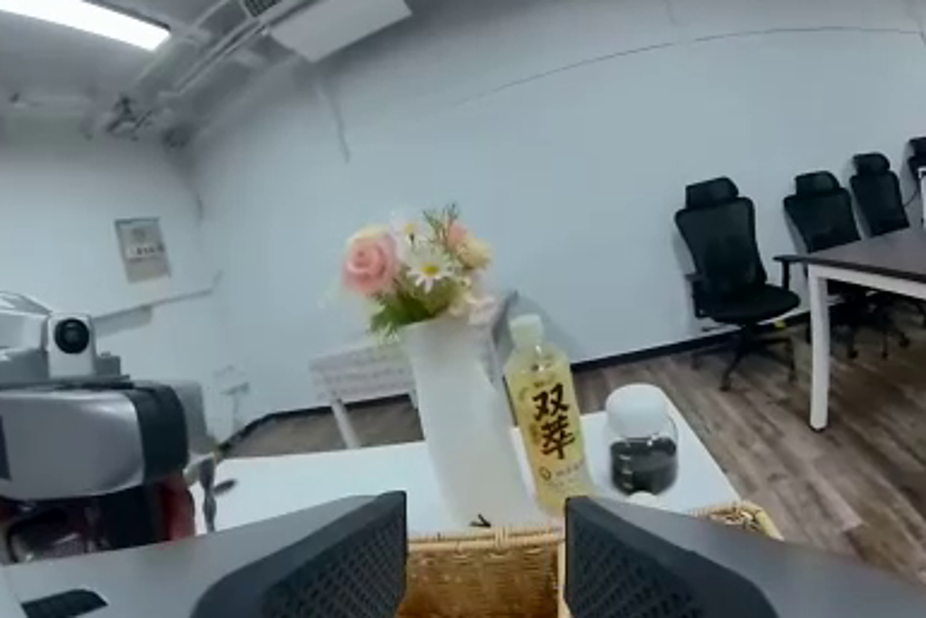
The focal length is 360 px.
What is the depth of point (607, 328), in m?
2.339
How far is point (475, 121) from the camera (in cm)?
219.6
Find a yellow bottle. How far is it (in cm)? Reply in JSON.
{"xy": [537, 373], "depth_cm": 31.1}
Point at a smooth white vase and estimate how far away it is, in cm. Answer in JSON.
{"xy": [463, 412], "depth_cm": 33.6}
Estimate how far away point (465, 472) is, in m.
0.341
